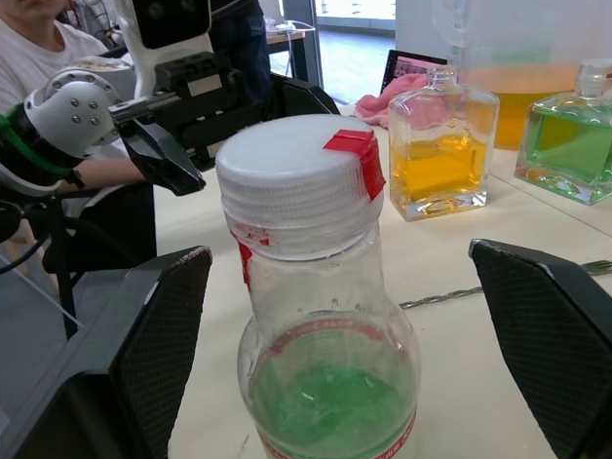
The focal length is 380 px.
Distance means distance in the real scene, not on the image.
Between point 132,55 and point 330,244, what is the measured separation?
17.3cm

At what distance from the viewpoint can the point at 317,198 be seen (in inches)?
2.95

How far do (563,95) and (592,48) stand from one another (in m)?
0.10

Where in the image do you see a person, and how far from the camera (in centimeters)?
(32, 35), 87.2 centimeters

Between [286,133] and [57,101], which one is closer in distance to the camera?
[286,133]

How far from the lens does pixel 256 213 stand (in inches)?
3.11

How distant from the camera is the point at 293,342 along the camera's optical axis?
11.4cm

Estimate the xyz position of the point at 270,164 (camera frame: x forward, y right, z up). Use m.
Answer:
(0.077, -0.007, 0.013)

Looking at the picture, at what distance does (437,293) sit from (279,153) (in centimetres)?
25.7

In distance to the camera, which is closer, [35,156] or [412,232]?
[35,156]

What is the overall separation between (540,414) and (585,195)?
391 millimetres

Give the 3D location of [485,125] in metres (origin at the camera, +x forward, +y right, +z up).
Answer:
(0.352, 0.167, 0.097)

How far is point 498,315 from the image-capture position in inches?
3.57

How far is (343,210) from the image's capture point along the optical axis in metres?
0.08

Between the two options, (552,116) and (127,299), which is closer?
(127,299)

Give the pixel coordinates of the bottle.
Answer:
(315, 289)

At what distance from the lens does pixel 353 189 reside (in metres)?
0.08

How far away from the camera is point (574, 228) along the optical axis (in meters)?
0.35

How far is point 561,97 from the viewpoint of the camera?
38.7 centimetres
